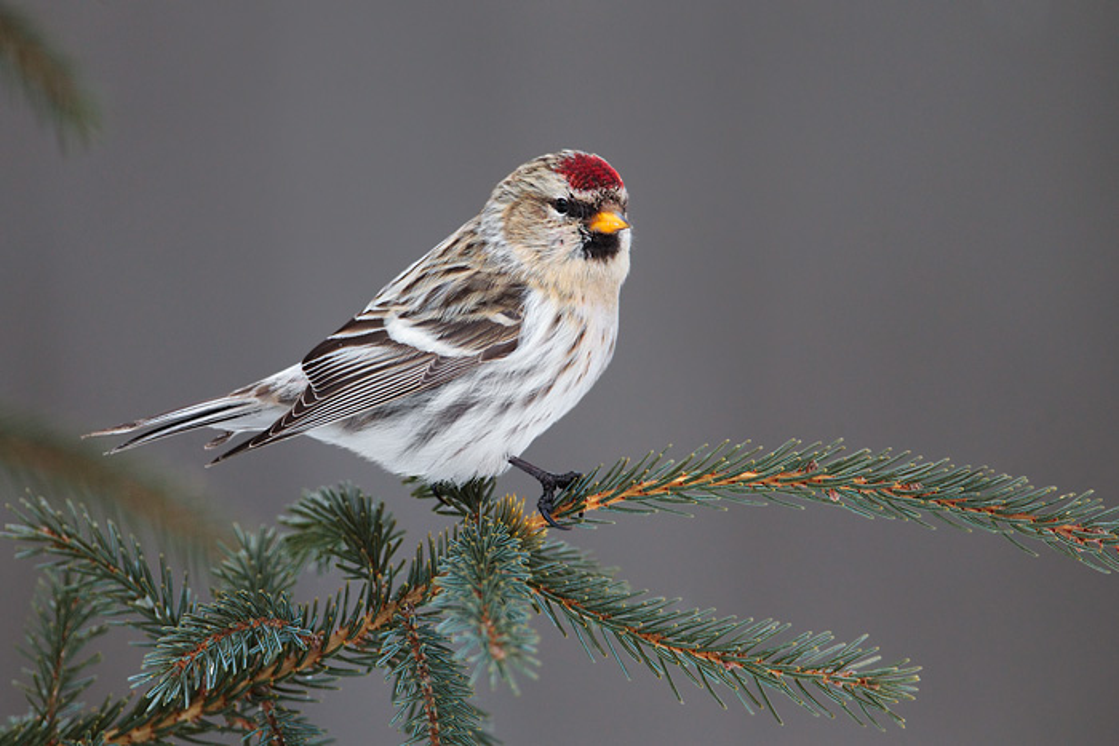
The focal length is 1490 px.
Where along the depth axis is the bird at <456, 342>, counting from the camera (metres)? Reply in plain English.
Relative to the camera, the bird at <456, 342> sits at a depth of 0.32 m.

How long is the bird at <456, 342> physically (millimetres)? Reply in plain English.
Taking its longest dimension, the bird at <456, 342> measures about 122 mm.

